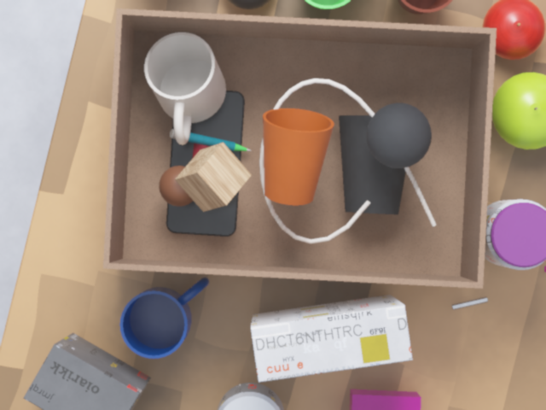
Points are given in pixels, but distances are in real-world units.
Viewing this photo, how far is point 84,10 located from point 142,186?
0.663ft

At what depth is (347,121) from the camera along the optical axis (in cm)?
190.9

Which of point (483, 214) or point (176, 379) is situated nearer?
point (483, 214)

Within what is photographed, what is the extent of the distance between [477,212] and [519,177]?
154 mm

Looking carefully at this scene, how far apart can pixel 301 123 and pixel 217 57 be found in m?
0.15

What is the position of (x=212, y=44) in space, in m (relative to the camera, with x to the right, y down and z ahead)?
(-0.066, -0.175, 1.974)

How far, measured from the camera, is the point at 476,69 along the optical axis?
1.92 m

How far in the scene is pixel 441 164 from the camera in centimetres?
197.4

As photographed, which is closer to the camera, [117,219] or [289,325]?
[289,325]

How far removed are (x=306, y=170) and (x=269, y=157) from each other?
0.04 meters

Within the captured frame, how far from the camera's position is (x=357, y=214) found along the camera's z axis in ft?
6.24

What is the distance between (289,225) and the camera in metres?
1.97

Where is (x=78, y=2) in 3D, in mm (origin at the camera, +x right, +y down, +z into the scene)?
(-280, -292, 2611)

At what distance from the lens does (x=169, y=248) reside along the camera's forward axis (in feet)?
6.47

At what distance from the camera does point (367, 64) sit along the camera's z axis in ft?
6.48

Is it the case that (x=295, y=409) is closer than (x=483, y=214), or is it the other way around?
(x=483, y=214)

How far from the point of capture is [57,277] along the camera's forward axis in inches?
77.81
